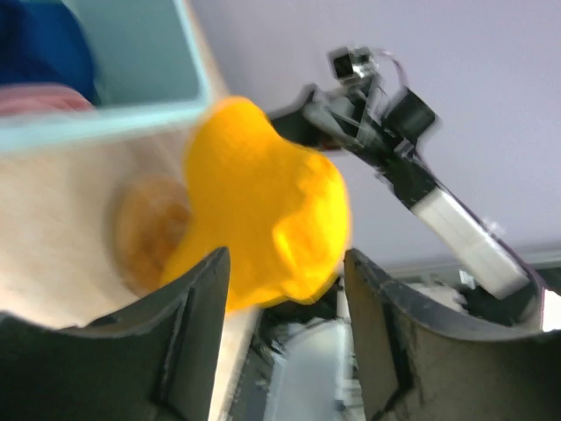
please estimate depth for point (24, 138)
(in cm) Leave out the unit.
15.4
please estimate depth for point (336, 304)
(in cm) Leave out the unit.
57.9
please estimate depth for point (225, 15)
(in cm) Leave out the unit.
64.2
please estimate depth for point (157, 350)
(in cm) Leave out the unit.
6.8
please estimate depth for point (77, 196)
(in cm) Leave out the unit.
32.4
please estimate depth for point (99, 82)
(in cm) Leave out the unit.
31.9
